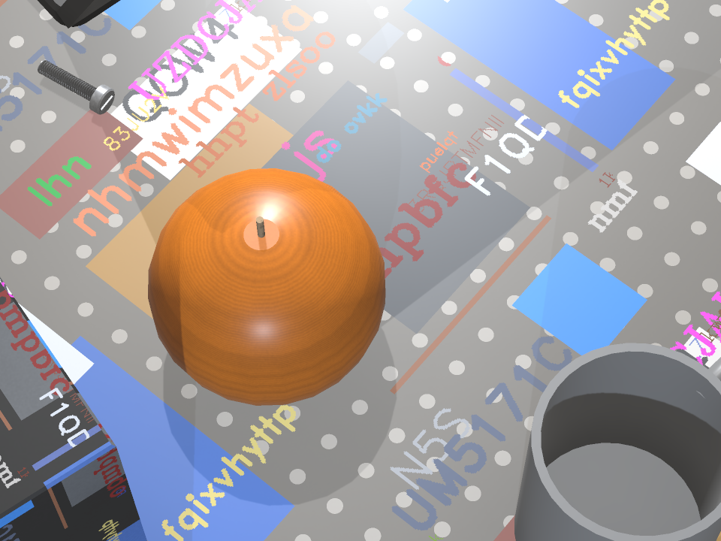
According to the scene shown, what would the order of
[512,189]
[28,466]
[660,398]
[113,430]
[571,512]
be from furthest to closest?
1. [512,189]
2. [113,430]
3. [660,398]
4. [571,512]
5. [28,466]

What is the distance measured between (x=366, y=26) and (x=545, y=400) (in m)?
0.223

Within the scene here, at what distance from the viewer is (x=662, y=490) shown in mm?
666

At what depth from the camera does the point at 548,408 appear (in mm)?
605

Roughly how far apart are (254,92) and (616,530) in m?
0.226

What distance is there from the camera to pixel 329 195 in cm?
65.1

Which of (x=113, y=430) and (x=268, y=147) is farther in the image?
(x=268, y=147)

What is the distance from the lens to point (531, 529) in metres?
0.624

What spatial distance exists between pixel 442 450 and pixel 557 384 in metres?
0.089

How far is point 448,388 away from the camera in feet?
2.260

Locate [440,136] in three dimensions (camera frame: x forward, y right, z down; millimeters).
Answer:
(738, 31, -52)

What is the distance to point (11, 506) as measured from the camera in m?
0.455

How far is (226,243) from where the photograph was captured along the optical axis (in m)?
0.631

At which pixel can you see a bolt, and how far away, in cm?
(79, 87), 74.1 cm

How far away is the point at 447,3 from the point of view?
0.767 m

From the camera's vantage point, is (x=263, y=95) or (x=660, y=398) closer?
(x=660, y=398)

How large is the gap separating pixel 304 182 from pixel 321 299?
0.045 meters

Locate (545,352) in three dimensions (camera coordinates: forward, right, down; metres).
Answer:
(0.695, 0.068, 0.030)
